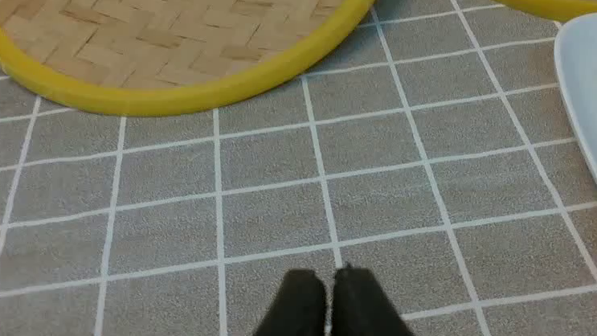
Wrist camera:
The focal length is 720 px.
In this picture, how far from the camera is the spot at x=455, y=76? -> Approximately 375 mm.
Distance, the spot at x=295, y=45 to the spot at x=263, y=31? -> Approximately 28 mm.
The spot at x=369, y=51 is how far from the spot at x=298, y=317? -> Approximately 316 mm.
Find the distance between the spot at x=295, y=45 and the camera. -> Approximately 384 mm.
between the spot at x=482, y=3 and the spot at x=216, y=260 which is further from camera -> The spot at x=482, y=3.
